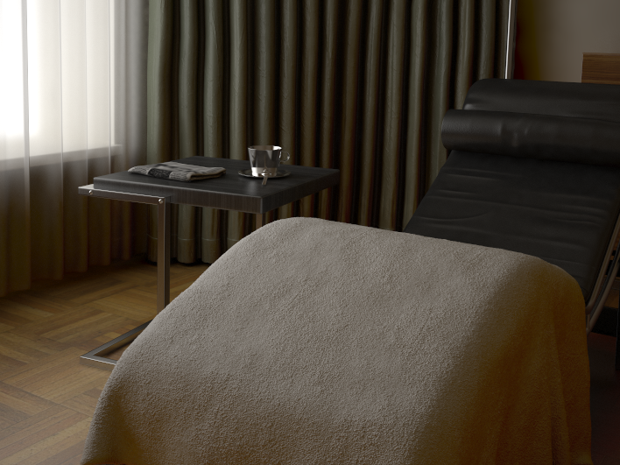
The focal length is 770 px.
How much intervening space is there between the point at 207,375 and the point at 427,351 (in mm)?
358

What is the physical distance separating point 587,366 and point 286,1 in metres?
1.88

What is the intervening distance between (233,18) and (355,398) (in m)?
2.08

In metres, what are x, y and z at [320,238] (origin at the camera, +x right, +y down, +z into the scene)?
(0.02, 0.01, 1.58)

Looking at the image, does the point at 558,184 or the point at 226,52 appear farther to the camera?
the point at 226,52

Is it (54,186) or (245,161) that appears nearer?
(245,161)

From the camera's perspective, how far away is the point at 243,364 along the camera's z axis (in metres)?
1.30

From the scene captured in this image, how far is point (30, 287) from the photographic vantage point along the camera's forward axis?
273cm

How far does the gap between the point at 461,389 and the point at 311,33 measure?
6.96 feet

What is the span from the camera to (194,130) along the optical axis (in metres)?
3.03

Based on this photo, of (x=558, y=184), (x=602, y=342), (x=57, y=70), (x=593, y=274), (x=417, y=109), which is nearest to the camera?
(x=593, y=274)

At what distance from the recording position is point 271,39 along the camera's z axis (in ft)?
9.75

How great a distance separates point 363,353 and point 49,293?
6.02 feet

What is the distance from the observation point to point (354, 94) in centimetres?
317

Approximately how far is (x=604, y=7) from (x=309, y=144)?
4.57ft

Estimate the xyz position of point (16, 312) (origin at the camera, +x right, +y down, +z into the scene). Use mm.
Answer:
(-951, 252, 2616)

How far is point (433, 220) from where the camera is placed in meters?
2.25

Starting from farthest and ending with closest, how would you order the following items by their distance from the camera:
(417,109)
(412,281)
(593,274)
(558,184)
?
1. (417,109)
2. (558,184)
3. (593,274)
4. (412,281)

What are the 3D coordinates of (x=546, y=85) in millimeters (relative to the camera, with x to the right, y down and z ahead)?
(762, -472, 2428)

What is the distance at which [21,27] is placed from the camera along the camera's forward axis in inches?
98.9

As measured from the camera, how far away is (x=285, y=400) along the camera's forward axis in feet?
4.00

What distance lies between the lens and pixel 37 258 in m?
2.80

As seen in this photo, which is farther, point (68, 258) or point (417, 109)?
point (417, 109)
